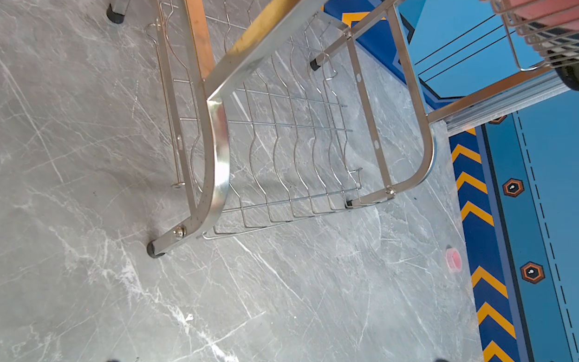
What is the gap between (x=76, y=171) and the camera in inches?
10.31

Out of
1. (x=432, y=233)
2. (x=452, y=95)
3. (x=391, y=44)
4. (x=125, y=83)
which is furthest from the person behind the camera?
(x=452, y=95)

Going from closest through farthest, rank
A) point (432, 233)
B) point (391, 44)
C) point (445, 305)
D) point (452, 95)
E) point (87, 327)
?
point (87, 327)
point (445, 305)
point (432, 233)
point (391, 44)
point (452, 95)

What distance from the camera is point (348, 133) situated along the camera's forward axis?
0.559 meters

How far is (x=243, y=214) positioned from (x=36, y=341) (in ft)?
0.687

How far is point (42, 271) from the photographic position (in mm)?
227

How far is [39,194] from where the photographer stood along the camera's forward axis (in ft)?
0.788

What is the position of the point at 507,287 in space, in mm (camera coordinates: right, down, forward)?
(516, 239, 749)

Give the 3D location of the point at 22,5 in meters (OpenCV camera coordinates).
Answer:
(-0.232, -0.142, 0.270)

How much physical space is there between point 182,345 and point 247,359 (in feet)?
0.246

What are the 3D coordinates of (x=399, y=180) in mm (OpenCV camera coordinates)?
(221, 0, 642)

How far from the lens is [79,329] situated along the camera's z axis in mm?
232

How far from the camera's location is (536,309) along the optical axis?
70.0cm

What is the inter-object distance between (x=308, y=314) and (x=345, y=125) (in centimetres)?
31.3

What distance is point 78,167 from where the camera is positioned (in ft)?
0.864

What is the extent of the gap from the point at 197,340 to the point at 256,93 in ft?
0.970

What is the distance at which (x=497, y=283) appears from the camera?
764 mm

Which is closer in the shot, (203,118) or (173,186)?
(203,118)

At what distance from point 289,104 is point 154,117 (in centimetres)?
20.7

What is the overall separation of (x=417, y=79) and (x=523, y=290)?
1.982 ft

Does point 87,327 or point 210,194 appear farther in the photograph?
point 87,327

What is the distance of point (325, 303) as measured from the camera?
0.413 metres

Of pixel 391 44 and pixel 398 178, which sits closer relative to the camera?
pixel 398 178
